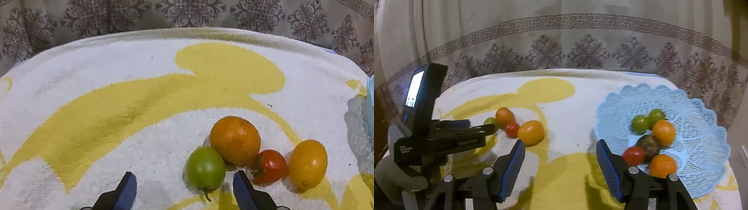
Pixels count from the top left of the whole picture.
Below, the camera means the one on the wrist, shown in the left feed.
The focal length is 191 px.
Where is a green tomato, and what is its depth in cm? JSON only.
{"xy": [205, 167], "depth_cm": 12.2}
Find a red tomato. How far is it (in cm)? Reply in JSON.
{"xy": [269, 166], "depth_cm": 12.6}
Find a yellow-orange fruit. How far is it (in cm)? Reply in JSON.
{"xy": [308, 163], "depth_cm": 12.0}
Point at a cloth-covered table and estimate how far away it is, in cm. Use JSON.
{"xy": [62, 94], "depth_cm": 17.9}
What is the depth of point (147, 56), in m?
0.24
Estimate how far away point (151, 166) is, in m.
0.14
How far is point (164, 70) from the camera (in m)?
0.22
